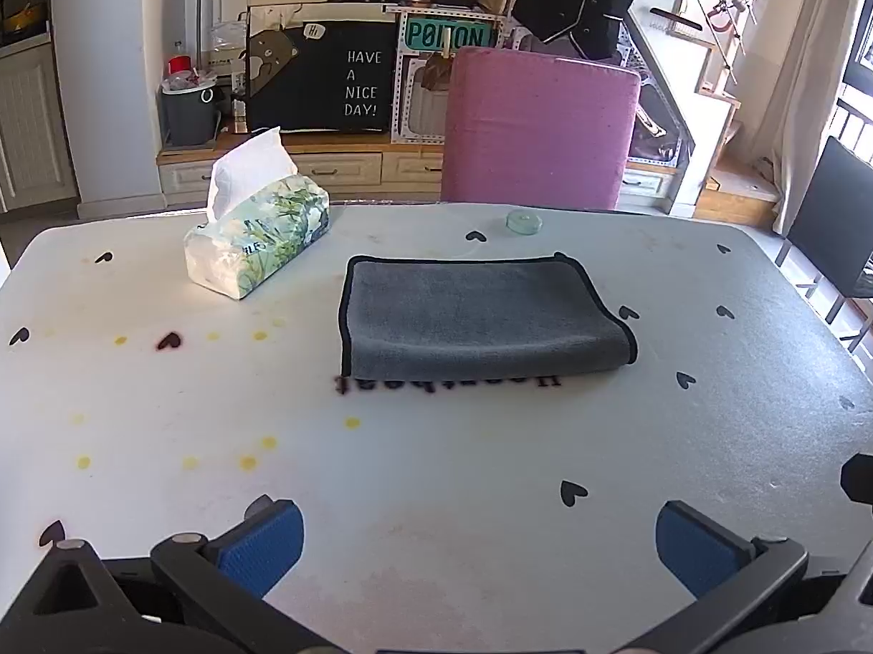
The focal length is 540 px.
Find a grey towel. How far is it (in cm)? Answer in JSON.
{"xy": [411, 319], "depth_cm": 54.5}
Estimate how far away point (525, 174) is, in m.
1.960
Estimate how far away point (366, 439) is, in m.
0.446
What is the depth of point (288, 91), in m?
1.838
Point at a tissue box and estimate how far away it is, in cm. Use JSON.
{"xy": [236, 251], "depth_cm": 50.5}
